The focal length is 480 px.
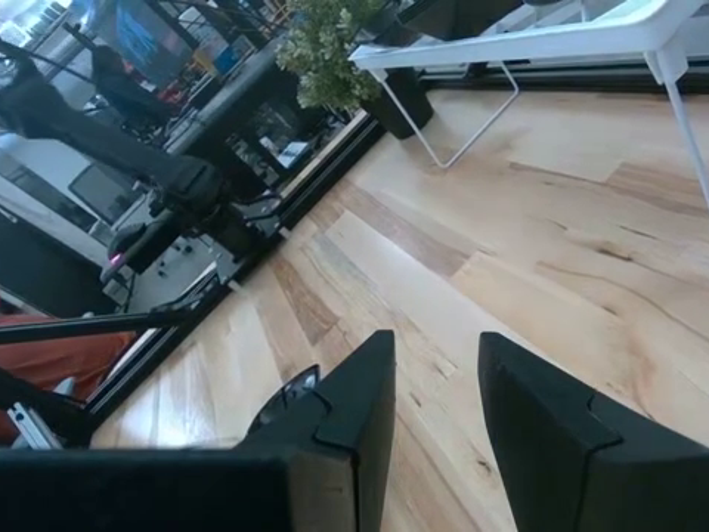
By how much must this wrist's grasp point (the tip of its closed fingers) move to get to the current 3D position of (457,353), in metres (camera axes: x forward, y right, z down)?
(0.233, 0.056, 0.044)

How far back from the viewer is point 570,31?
0.665ft

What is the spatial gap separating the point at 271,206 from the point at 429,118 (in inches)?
11.00

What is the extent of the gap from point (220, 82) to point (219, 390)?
1.130 meters

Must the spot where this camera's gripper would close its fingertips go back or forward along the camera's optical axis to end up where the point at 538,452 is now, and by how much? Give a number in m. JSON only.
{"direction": "back", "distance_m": 0.036}

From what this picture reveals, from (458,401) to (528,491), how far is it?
0.246 m

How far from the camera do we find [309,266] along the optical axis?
1.980 feet

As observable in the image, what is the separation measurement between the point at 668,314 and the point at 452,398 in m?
0.141

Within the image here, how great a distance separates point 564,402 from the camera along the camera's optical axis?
0.225 feet

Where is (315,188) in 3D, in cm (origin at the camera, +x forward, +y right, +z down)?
(73.0, -5.8, -11.7)

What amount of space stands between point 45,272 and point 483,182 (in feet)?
12.335

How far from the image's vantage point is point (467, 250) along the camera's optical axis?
40.9 centimetres

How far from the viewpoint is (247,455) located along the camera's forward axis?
36 millimetres

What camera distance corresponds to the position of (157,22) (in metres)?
1.052

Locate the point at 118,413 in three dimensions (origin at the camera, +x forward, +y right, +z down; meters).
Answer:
(0.720, -0.342, 0.215)

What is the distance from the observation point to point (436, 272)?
1.374 ft

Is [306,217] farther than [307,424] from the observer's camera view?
Yes

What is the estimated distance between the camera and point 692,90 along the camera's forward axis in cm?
34.3

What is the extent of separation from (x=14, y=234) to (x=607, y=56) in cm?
390.6

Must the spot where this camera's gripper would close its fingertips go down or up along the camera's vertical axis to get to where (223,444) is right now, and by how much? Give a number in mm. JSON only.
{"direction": "down", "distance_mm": 155}

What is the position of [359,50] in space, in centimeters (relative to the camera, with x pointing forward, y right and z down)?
(44.0, 0.5, -19.7)

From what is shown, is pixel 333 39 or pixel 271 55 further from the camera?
pixel 271 55

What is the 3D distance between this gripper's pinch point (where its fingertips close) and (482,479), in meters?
0.196

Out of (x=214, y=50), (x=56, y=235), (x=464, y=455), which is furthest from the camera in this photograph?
(x=56, y=235)

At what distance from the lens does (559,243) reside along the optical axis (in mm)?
341

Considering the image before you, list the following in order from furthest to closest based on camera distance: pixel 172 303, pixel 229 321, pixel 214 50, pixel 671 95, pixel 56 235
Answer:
1. pixel 56 235
2. pixel 214 50
3. pixel 172 303
4. pixel 229 321
5. pixel 671 95

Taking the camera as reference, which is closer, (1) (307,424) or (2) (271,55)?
(1) (307,424)
